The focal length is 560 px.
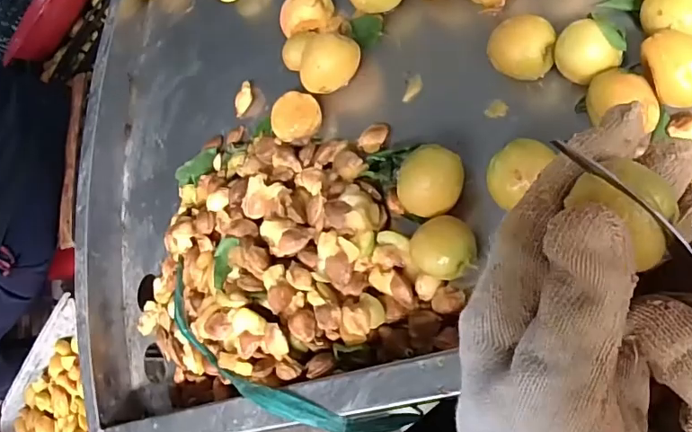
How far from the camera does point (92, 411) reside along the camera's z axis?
0.517m

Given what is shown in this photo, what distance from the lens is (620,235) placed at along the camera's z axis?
0.143 meters

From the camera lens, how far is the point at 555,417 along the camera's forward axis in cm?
14.6

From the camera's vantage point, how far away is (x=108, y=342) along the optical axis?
0.573 m

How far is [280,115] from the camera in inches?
18.74

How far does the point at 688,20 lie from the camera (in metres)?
0.305

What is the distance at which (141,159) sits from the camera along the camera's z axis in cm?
63.9

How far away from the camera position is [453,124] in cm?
43.4

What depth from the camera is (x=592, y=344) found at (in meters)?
0.147
